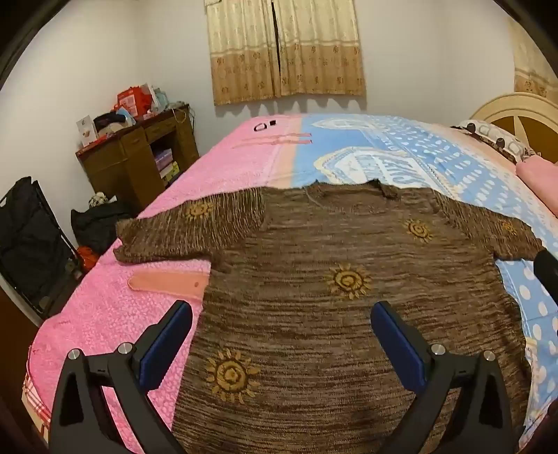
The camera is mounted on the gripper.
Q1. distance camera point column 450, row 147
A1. Approx. 61.8 cm

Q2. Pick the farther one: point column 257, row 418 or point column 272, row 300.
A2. Point column 272, row 300

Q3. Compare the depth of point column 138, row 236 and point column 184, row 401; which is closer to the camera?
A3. Point column 184, row 401

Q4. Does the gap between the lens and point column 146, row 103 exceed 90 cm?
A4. Yes

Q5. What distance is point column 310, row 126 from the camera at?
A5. Approx. 88.6 cm

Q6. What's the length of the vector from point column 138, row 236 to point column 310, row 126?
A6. Approx. 86.0 cm

